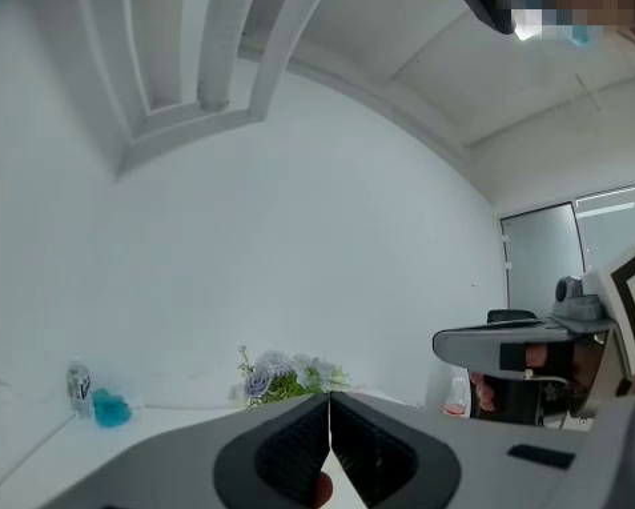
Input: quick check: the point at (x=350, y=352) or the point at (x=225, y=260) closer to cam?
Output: The point at (x=225, y=260)
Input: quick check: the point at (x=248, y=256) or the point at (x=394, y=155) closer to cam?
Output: The point at (x=248, y=256)
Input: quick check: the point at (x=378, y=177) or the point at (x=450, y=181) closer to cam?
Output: The point at (x=378, y=177)
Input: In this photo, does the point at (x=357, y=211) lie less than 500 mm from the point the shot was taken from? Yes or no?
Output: No
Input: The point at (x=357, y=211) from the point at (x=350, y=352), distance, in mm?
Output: Roughly 683 mm
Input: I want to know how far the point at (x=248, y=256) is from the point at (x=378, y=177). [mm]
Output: Roughly 859 mm
